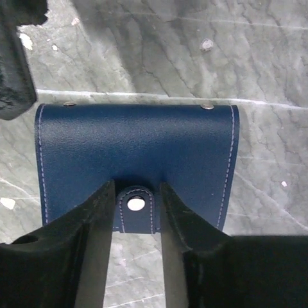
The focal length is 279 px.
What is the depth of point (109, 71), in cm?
15.1
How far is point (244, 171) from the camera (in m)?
0.172
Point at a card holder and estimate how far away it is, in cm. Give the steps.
Pixel: (136, 151)
Opposite edges: (38, 168), (234, 169)
Apparent size = sqrt((234 - 38)**2 + (169 - 168)**2) = 196 px
Real size ~ 10.4 cm
Distance = focal length * real size / apparent size = 279 * 10.4 / 196 = 14.8 cm
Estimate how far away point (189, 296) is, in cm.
5.6
